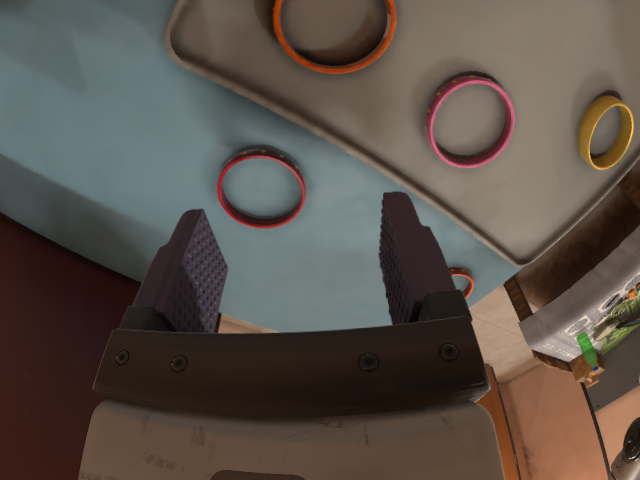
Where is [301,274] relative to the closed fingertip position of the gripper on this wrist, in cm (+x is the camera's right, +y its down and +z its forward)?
(-0.6, 3.2, 13.2)

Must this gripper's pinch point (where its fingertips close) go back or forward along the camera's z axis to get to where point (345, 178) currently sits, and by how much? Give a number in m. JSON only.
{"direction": "forward", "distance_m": 0.068}

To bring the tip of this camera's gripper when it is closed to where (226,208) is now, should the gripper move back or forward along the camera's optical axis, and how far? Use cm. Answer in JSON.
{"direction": "forward", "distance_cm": 7.1}

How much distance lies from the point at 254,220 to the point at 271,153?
57 millimetres

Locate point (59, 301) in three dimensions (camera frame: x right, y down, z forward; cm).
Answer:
(-25.1, 5.9, 21.4)

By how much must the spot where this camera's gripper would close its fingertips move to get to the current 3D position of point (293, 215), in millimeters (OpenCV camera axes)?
(-8, -14, 77)

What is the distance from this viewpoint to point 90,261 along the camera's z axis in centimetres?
26.1

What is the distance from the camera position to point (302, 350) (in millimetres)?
63

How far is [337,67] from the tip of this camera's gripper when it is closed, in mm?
88

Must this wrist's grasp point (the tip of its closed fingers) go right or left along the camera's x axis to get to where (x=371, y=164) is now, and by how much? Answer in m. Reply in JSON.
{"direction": "right", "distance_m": 0.041}

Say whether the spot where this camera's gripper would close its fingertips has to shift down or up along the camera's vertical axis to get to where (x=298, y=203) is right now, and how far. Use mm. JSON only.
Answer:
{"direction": "up", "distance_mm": 22}

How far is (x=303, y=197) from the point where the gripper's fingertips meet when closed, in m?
0.071

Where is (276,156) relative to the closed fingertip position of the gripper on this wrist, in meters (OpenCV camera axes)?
(-0.016, -0.048, 0.047)

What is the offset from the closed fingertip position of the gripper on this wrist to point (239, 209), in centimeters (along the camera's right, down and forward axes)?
(-4.8, -1.9, 8.2)

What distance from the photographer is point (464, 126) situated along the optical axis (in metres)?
0.165

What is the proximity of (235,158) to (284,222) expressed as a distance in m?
0.057

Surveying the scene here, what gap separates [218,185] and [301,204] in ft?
0.185

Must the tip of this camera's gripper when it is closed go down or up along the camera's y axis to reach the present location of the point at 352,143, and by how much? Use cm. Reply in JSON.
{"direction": "up", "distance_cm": 5.4}

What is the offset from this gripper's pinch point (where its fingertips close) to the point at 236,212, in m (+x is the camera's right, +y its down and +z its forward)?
(-0.049, -0.017, 0.080)

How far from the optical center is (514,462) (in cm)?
172.5
